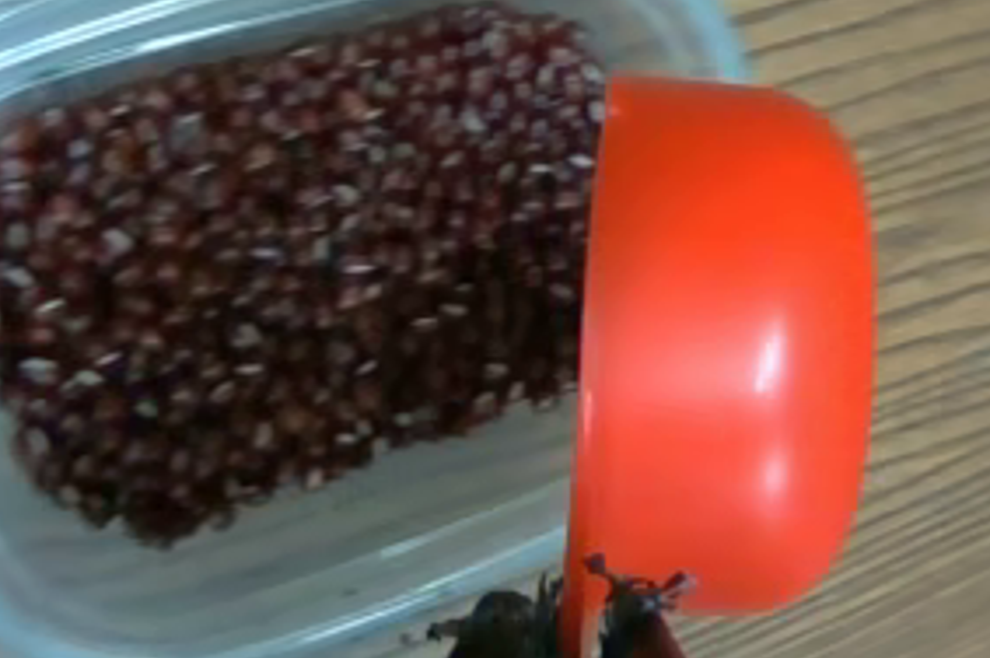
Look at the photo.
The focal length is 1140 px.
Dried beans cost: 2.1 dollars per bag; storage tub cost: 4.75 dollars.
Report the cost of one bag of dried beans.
2.1 dollars per bag
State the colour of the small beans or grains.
They are dark reddish-brown.
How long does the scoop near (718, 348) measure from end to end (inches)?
Around 2.2 in.
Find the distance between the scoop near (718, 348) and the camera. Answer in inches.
Around 4.2 in.
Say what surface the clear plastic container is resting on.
The clear container is resting on a wood-grain surface.
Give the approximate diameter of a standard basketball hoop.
About 18 inches (46 cm)
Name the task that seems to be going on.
Scooping or pouring small beans or grains
